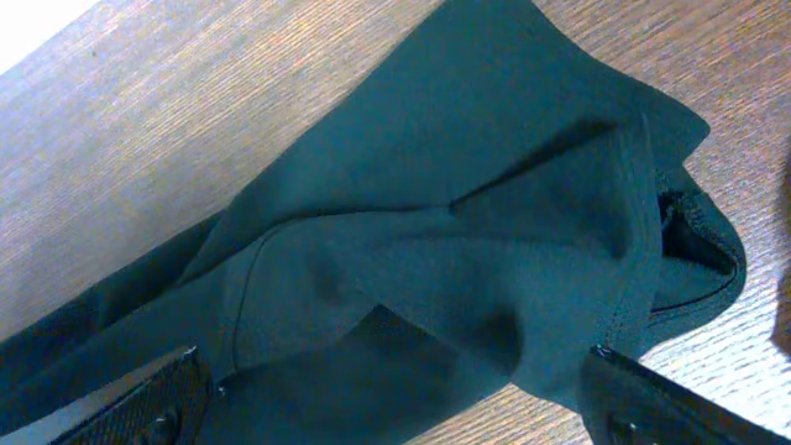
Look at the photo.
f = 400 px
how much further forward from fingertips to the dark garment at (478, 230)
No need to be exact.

3 in

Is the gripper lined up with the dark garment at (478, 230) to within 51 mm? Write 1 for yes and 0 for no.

1

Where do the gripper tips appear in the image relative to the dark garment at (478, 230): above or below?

below

